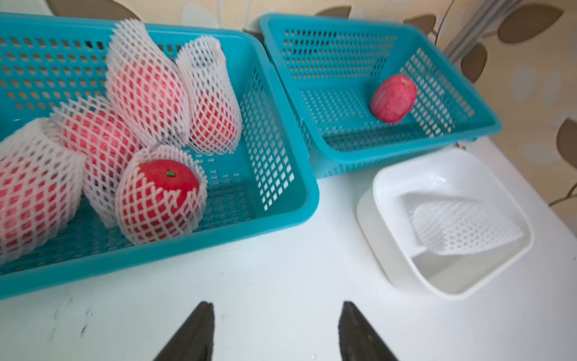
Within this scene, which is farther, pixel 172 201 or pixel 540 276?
pixel 540 276

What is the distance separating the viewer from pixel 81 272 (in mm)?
140

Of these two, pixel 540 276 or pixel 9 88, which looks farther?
pixel 540 276

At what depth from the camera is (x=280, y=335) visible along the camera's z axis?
244 millimetres

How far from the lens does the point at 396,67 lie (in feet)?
1.662

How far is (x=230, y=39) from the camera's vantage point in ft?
0.976

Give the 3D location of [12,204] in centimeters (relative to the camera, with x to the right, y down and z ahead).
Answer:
(-21.8, 1.8, 16.8)

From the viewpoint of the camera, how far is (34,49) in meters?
0.229

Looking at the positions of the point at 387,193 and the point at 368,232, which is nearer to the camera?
the point at 368,232

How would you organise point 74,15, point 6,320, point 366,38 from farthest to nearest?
point 366,38, point 74,15, point 6,320

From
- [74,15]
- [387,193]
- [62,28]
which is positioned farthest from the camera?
[387,193]

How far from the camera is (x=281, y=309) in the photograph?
10.11 inches

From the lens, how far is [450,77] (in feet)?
1.412

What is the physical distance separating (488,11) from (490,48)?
78 millimetres

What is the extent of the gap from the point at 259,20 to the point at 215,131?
19.9cm

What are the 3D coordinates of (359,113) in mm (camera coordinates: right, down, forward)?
(141, -125, 467)

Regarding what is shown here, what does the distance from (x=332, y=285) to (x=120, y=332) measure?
229mm

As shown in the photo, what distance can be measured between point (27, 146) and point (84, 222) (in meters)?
0.093

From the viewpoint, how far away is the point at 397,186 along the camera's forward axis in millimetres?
384

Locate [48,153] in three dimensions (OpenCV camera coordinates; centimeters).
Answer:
(-20.0, -2.1, 17.9)

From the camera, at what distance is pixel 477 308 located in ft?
1.091

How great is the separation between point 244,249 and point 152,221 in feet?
0.378

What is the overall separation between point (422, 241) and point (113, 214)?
40.1cm
